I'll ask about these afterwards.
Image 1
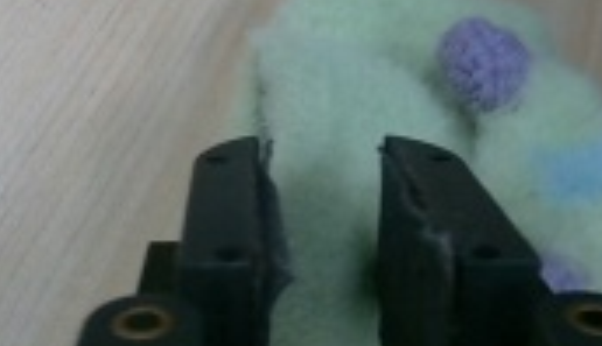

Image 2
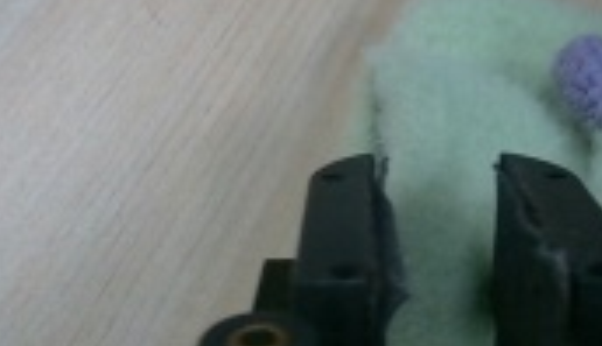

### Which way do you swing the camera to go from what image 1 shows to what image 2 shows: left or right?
Left

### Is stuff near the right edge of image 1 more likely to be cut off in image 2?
Yes

